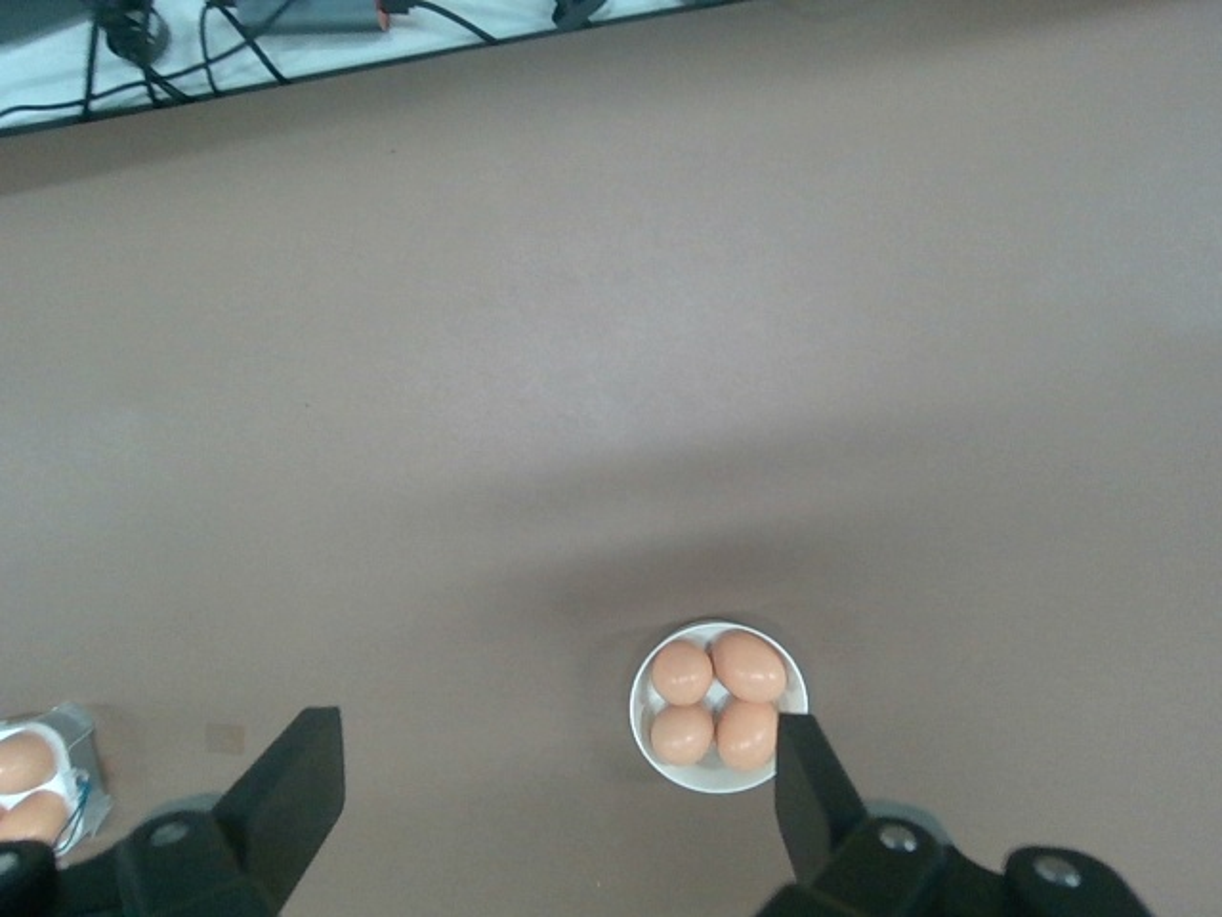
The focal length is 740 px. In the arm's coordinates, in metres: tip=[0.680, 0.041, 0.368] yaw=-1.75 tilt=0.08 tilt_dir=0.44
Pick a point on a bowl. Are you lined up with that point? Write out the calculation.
Bowl: at (720, 698)
Spot straight below the gripper: (619, 518)
Offset right in the image: about 0.070 m
Offset up in the image: about -0.128 m
Image right, in the arm's axes = (cos(yaw), sin(yaw)) = (cos(-1.75), sin(-1.75)) = (-0.178, -0.984)
Image up, in the arm's axes = (-sin(yaw), cos(yaw)) = (0.984, -0.178)
Move = offset right * image right + offset up * image up = 0.070 * (-0.178, -0.984) + (-0.128) * (0.984, -0.178) = (-0.138, -0.046) m
Goal = tip + move = (0.680, 0.041) + (-0.138, -0.046) = (0.542, -0.005) m
Distance to move = sqrt((-0.138)^2 + (-0.046)^2) = 0.145 m
Lined up (within 0.02 m)? 0.145 >= 0.02, so no
